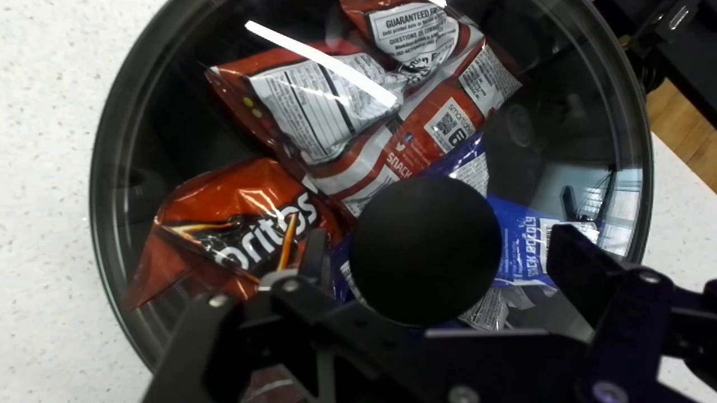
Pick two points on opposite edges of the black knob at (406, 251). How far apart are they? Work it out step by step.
Actual size ≈ 5.6 cm
Endpoints: (349, 251), (501, 251)
Apparent size = 501 − 349 = 152 px
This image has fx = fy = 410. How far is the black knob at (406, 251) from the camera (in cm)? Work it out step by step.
Depth = focal length × actual size / apparent size = 410 × 5.6 / 152 = 15.1 cm
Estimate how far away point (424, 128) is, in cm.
21.7
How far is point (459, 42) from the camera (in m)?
0.212
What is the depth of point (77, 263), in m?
0.250
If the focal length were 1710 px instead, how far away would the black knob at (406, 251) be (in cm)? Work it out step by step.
Depth = focal length × actual size / apparent size = 1710 × 5.6 / 152 = 63.0 cm
